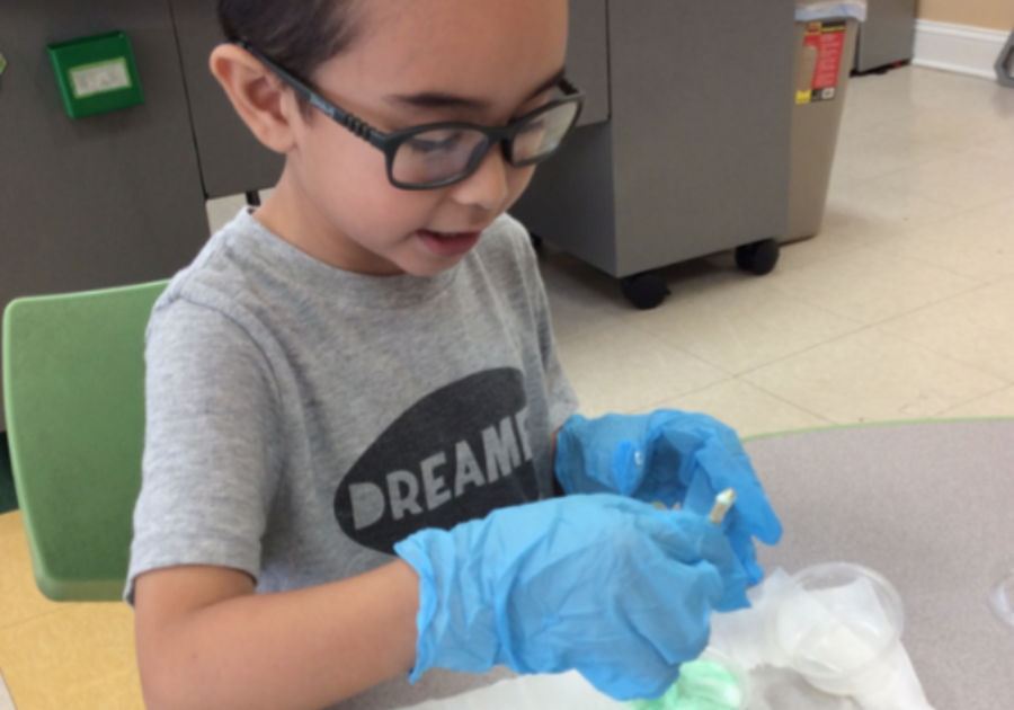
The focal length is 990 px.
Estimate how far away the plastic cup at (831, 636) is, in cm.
63.7
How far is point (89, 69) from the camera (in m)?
1.521
